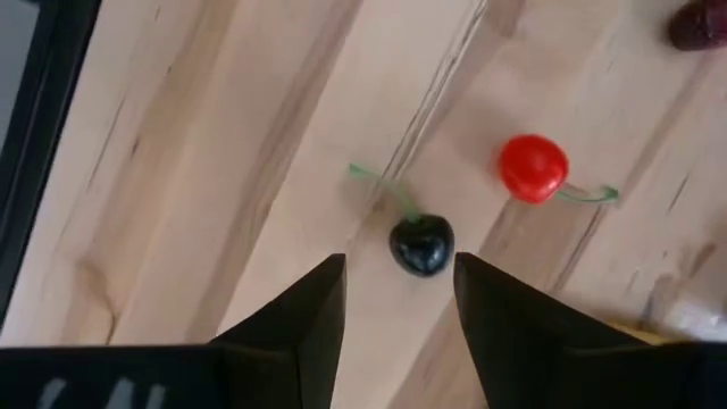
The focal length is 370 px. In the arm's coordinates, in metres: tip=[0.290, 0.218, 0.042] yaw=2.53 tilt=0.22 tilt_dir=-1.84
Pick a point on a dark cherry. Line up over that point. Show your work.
Dark cherry: at (423, 245)
Going straight down, the gripper lands at: (404, 240)
Error right in the picture ≈ 0.008 m
Error up in the picture ≈ -0.002 m
Picture right, in the arm's axes = (cos(yaw), sin(yaw)) = (cos(2.53), sin(2.53)) = (-0.819, 0.574)
Picture up, in the arm's axes = (-sin(yaw), cos(yaw)) = (-0.574, -0.819)
Move = error right × picture right + error up × picture up = 0.008 × (-0.819, 0.574) + (-0.002) × (-0.574, -0.819) = (-0.005, 0.006) m
New position = tip + move = (0.290, 0.218) + (-0.005, 0.006) = (0.285, 0.224) m
Length of the move = √((-0.005)² + 0.006²) = 0.008 m
Lined up before moving (within 0.02 m)? 0.008 < 0.02, so yes
